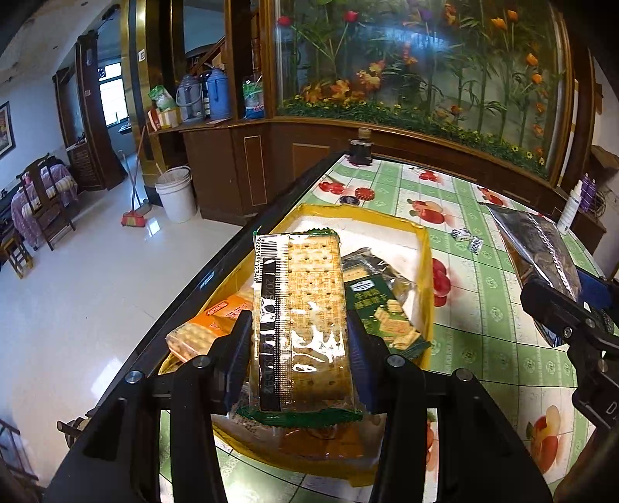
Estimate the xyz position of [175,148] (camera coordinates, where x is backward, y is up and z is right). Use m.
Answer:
(-1.667, 0.876, -1.019)

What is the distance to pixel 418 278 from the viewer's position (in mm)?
248

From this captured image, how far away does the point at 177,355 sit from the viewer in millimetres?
151

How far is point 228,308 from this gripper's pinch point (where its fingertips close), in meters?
0.088

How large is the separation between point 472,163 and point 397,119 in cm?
46.9

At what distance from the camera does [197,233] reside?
163.0cm

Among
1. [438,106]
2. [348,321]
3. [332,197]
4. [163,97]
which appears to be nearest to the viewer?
[348,321]

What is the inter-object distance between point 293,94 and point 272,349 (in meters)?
1.453

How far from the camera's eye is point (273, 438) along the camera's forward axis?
0.134 meters

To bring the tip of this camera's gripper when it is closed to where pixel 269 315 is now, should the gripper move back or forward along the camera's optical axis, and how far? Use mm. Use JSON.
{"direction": "back", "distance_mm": 22}

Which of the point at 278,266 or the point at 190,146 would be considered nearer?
the point at 278,266

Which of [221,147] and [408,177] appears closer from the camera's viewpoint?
[408,177]

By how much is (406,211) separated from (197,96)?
148.6cm

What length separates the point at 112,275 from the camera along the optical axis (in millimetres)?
1307

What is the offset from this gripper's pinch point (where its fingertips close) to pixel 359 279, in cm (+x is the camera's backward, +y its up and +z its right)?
(-8.0, 1.1, 5.6)

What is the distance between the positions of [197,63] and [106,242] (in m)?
1.687

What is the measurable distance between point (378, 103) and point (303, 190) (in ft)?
3.321

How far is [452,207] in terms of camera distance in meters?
0.409

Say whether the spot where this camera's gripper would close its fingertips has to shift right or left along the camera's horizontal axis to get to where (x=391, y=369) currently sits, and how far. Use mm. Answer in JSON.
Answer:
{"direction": "right", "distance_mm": 32}

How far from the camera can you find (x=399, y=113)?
3.404 ft

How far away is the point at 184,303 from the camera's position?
0.811ft

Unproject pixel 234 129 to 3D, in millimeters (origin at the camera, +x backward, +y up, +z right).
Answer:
(-1216, 719, -364)

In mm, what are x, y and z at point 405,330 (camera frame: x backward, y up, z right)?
(-166, -60, 84)

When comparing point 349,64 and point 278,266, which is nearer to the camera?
point 278,266

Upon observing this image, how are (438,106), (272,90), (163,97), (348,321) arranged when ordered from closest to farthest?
(348,321), (438,106), (272,90), (163,97)

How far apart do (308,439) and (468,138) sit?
1.410 metres

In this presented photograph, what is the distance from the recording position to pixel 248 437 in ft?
0.420
